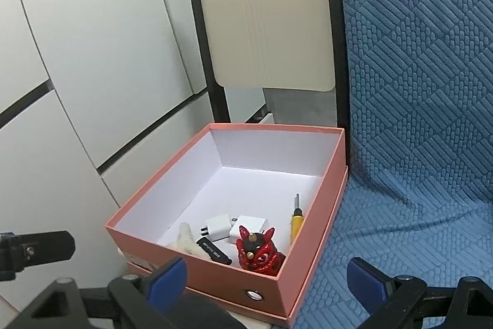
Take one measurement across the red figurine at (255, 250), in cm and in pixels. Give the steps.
Real size: about 6.3 cm
Edges: (237, 250), (281, 252)
Size in the image = sqrt((281 - 237)^2 + (252 - 250)^2) = 44 px
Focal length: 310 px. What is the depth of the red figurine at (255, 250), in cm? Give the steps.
Depth = focal length * real size / size in the image = 310 * 6.3 / 44 = 44.4 cm
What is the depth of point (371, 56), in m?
0.445
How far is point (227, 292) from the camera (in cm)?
37.9
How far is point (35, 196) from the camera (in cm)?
49.0
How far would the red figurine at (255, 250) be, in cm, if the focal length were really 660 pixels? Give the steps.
Depth = focal length * real size / size in the image = 660 * 6.3 / 44 = 94.5 cm
